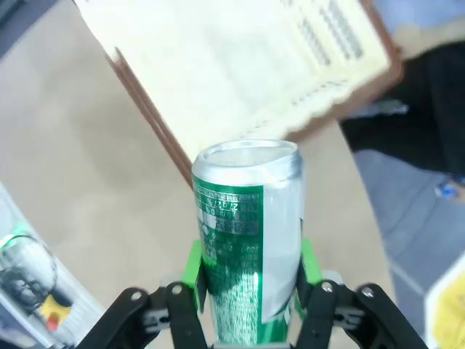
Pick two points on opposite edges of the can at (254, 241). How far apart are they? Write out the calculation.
Real size ~ 4.4 cm
Edges: (203, 246), (301, 237)
Size in the image = sqrt((301 - 203)**2 + (246 - 237)**2) = 98 px
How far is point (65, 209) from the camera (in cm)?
41.4
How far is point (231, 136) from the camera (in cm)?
41.8
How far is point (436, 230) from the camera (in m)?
1.678
